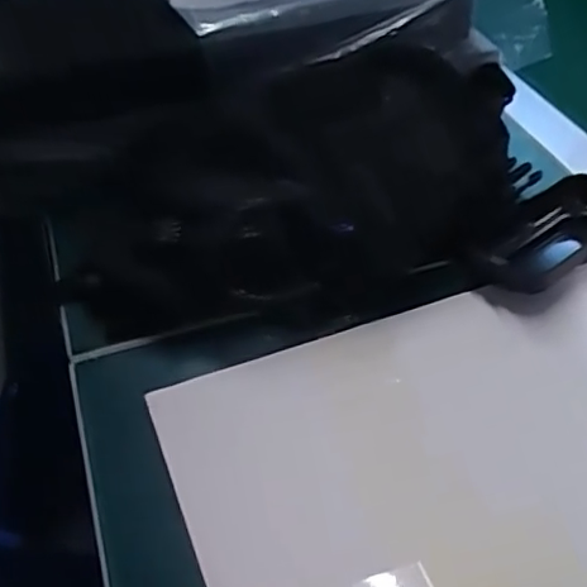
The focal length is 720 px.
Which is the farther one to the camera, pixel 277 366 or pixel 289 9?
pixel 289 9

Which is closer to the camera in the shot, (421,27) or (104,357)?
(104,357)

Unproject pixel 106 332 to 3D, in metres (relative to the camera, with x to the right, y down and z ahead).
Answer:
(-0.103, 0.021, 0.398)

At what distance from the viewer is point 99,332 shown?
39.8 cm

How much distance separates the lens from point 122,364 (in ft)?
1.263

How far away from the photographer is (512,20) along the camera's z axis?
0.504 m

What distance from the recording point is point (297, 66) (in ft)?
1.500

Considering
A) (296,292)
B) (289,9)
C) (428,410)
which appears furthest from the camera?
(289,9)

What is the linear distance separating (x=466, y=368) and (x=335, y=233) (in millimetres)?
106

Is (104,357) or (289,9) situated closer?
(104,357)

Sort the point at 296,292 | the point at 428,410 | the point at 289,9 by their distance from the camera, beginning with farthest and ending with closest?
the point at 289,9 → the point at 296,292 → the point at 428,410

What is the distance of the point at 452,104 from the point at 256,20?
0.130 metres

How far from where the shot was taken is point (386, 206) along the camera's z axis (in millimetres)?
417

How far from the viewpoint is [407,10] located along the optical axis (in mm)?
477

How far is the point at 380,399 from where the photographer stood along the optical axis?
367 millimetres

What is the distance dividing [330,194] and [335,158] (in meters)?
0.022

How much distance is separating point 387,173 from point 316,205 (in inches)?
1.81

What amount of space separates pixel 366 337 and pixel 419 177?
10.2 cm

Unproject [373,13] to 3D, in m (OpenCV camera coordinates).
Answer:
(0.052, -0.181, 0.473)

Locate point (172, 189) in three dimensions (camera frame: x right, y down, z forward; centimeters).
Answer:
(-7.0, -6.0, 42.1)

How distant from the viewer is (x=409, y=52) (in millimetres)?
467

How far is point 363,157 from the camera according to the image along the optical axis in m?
0.416

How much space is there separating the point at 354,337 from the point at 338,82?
0.161 m
